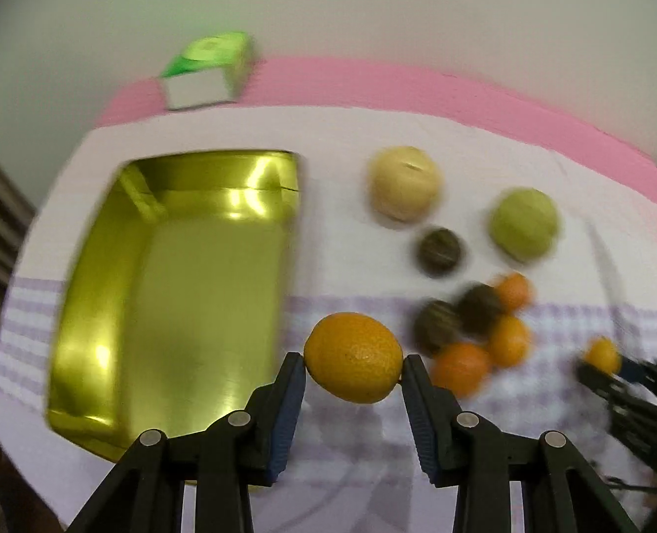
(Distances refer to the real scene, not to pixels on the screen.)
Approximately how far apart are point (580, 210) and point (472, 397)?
0.937 ft

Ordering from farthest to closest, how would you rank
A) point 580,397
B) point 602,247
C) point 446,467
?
point 602,247 > point 580,397 > point 446,467

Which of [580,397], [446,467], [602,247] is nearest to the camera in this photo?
[446,467]

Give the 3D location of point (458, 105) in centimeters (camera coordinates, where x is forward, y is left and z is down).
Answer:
(35.0, -17.4, -22.6)

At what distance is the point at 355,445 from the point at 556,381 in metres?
0.17

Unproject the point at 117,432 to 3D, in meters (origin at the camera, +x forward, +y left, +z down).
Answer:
(0.160, 0.160, 0.119)

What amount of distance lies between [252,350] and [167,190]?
174mm

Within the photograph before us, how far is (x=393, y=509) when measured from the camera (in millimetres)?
148

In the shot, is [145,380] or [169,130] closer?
[145,380]

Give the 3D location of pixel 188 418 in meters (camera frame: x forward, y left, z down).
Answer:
(0.172, 0.097, 0.101)

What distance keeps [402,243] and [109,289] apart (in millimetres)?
250

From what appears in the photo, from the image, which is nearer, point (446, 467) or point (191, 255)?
point (446, 467)

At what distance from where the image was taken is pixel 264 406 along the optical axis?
0.08 metres

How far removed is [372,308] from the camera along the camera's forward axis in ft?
0.70

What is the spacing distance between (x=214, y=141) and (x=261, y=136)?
0.170ft

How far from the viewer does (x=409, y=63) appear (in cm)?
38.4

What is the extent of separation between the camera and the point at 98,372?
17.8 centimetres

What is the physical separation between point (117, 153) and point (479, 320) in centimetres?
42.1

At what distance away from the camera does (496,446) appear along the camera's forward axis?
0.06m

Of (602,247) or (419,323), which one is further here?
(602,247)

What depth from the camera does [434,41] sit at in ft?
1.12

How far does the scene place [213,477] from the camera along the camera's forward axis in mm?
54

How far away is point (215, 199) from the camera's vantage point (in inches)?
10.04
